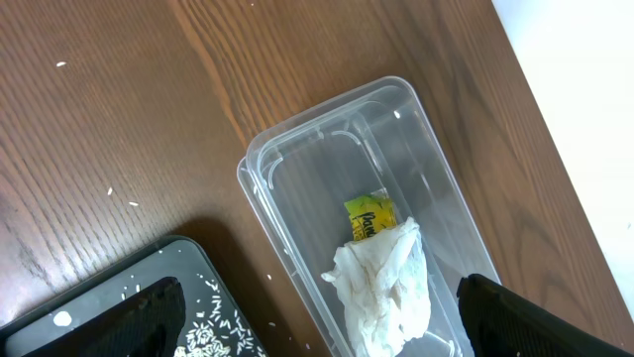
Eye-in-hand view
Query: How far does the surface at (591,152) lie from the point of view of this shot?
a: 1.515 m
b: 0.192 m
c: 0.760 m
d: 0.382 m
Result: d
Query: What's the depth of the surface at (347,184) in this frame?
a: 0.331 m
b: 0.547 m
Result: a
Query: For this image, determine the depth of the surface at (246,69).
a: 0.084 m
b: 0.130 m
c: 0.200 m
d: 0.310 m
Result: d
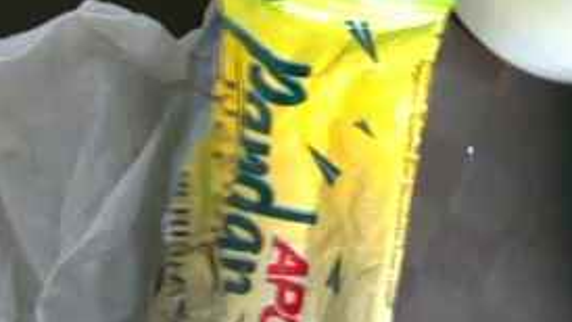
Query: How far does the surface at (310,72) lie from the point of view of this shot?
a: 0.096 m
b: 0.048 m
Result: a
Query: What's the depth of the surface at (247,178) in this frame?
a: 0.357 m
b: 0.092 m
c: 0.227 m
d: 0.144 m
Result: b
Query: For this image, determine the depth of the surface at (184,105).
a: 0.011 m
b: 0.097 m
c: 0.047 m
d: 0.022 m
Result: b
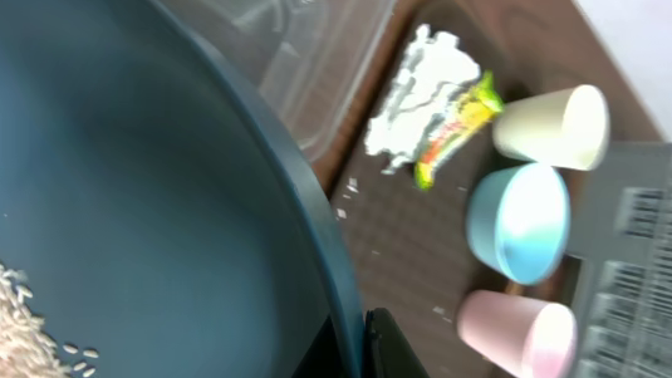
Query: How far does the surface at (487,324) lie from the point of view of this shot?
a: 0.373 m
b: 0.250 m
Result: a
Query: What's the depth of the surface at (607,183) in this frame?
a: 1.110 m
b: 0.747 m
c: 0.503 m
Result: c
Query: For this image, determine the depth of the surface at (407,119).
a: 0.323 m
b: 0.608 m
Result: a
